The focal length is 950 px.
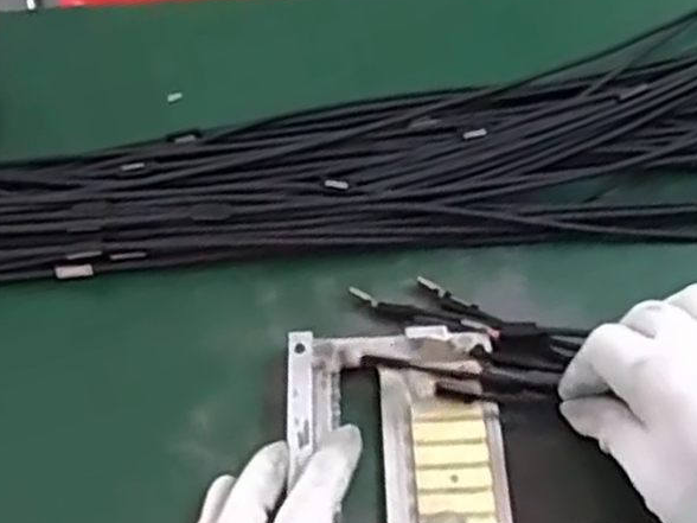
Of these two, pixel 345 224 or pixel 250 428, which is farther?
pixel 345 224

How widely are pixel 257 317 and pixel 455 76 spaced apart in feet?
0.912

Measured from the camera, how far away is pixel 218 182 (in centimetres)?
52.4

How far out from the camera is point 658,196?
0.524 m

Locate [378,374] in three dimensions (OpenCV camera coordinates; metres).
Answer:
(0.015, 0.056, 0.470)

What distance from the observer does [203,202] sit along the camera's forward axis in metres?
0.519

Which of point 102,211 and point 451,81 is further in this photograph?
point 451,81

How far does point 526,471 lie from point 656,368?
0.281 ft

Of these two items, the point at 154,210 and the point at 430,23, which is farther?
the point at 430,23

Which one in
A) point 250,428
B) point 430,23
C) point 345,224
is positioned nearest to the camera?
point 250,428

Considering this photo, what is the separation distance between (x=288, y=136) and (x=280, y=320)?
117 millimetres

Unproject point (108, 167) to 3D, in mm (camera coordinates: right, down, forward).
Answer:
(-134, -53, 536)

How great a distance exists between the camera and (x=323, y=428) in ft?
1.454

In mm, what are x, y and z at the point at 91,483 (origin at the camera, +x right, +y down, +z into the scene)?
(-117, 102, 438)

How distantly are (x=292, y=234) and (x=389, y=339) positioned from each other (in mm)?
89

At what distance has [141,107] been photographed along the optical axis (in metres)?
0.698

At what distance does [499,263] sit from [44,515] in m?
0.257

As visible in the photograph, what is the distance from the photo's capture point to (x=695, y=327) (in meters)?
0.399

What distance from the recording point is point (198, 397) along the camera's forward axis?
470mm

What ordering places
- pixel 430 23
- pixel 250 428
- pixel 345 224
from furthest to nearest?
pixel 430 23
pixel 345 224
pixel 250 428

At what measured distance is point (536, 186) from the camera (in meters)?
0.516

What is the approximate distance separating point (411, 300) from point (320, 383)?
0.071 metres

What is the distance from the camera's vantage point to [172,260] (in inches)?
20.30
